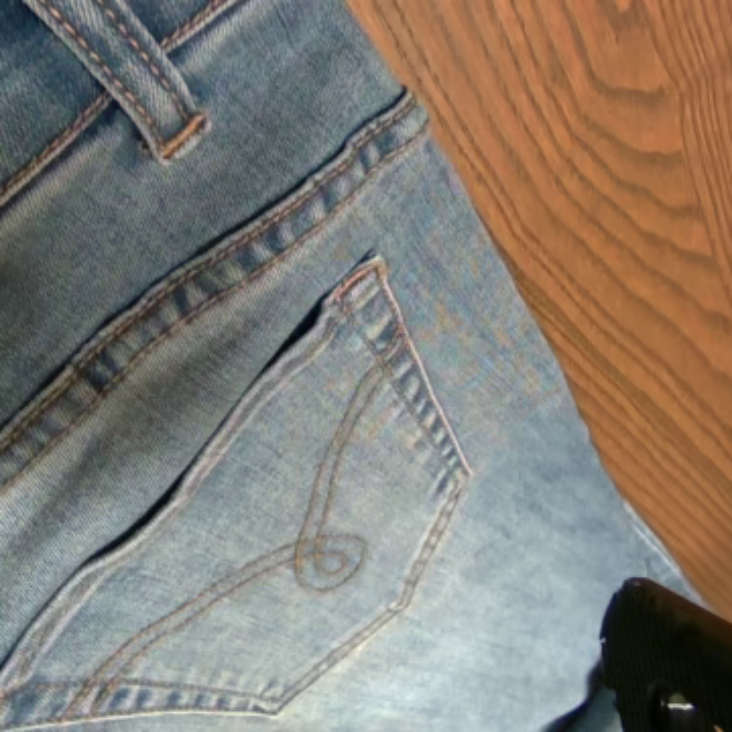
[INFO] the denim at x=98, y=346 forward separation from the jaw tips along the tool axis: 7.3 cm
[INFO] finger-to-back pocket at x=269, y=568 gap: 12.7 cm
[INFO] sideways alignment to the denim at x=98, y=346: left by 4.6 cm
